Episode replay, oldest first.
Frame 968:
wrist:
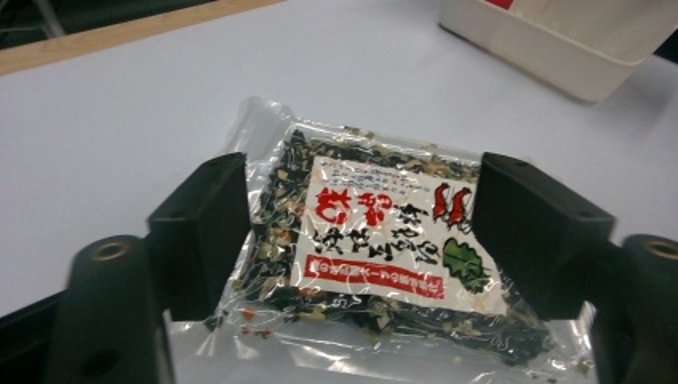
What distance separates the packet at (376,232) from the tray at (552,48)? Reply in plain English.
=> Estimated: 29.6cm.
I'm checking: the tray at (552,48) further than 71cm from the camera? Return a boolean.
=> False
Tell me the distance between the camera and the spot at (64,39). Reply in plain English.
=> I'd say 33.9cm.
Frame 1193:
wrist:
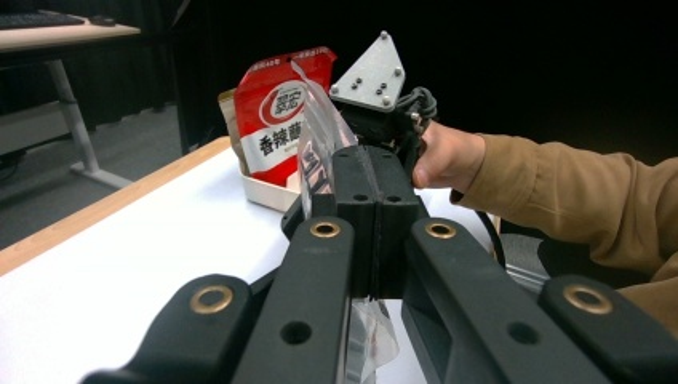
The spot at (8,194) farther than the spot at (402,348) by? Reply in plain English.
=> It's 123.5cm deeper.
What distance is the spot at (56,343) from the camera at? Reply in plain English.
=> Roughly 32.3cm from the viewpoint.
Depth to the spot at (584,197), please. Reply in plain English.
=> About 35.2cm from the camera.
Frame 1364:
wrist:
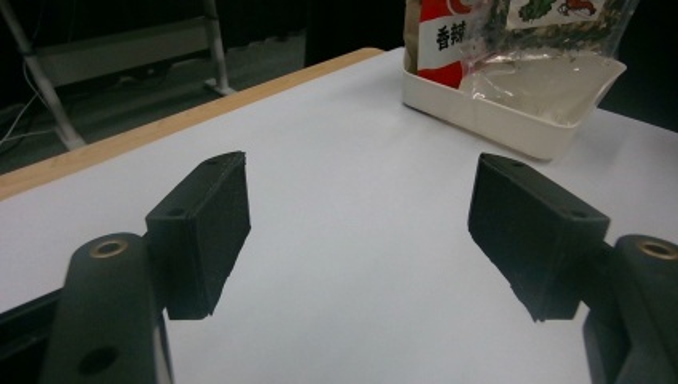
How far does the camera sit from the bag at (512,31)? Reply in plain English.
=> It's about 44.1cm away.
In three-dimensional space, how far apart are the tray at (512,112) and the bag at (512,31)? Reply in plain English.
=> About 13.3cm apart.
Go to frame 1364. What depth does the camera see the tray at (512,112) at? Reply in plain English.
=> Around 38.6cm.
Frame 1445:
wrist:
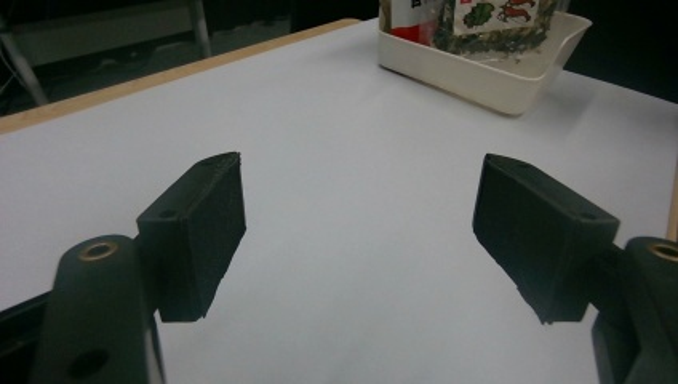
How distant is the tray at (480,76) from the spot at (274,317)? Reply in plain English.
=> That's roughly 35.1cm.
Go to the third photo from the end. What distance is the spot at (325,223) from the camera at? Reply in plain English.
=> Somewhere near 8.1cm.
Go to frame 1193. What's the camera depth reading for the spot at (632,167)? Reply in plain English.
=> 36.1cm, roughly.
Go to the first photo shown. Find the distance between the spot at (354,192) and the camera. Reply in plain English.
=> Around 22.8cm.
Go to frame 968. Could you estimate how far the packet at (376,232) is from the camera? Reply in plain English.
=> 20.9cm from the camera.
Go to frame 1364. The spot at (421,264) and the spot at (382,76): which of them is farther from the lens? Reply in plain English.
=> The spot at (382,76) sits farther back.
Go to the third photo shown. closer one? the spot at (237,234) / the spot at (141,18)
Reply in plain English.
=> The spot at (237,234) is closer to the camera.
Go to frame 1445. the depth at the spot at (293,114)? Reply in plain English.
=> It's 38.0cm away.
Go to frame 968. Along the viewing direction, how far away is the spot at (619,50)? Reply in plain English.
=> The camera is 42.0cm from the spot at (619,50).
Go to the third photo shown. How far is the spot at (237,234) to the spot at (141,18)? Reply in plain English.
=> Roughly 201.8cm in a straight line.
